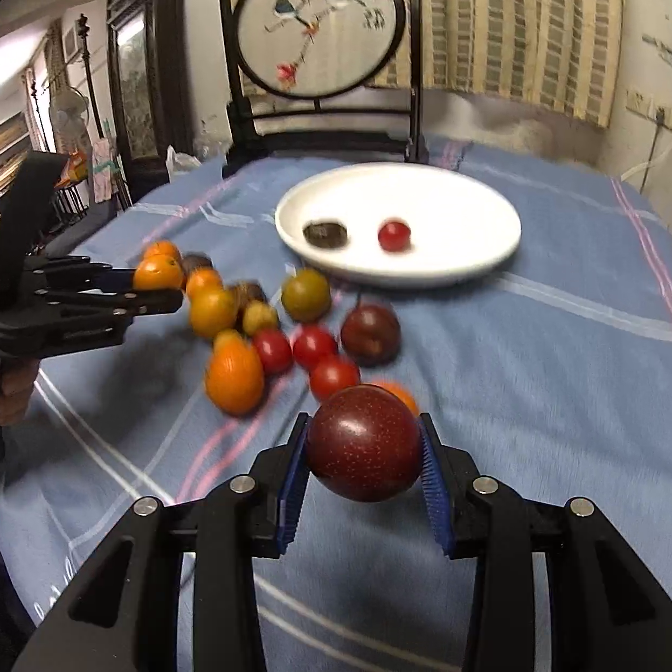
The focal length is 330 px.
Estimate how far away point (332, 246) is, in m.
0.305
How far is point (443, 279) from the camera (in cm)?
25.3
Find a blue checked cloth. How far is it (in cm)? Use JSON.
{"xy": [579, 349], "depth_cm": 22.5}
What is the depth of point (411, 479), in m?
0.097
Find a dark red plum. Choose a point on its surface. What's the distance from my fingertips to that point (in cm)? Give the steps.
Where the fingertips would meet: at (367, 429), depth ≈ 12.9 cm
Dark red plum: at (364, 442), depth ≈ 9.2 cm
Forward = object depth - fingertip depth = 9.2 - 12.9 = -3.7 cm
Right of the fingertips ≈ -0.1 cm
Down from the fingertips ≈ -0.7 cm
Straight-line distance = sqrt(forward^2 + right^2 + down^2) = sqrt((-3.7)^2 + (-0.1)^2 + (-0.7)^2) = 3.8 cm
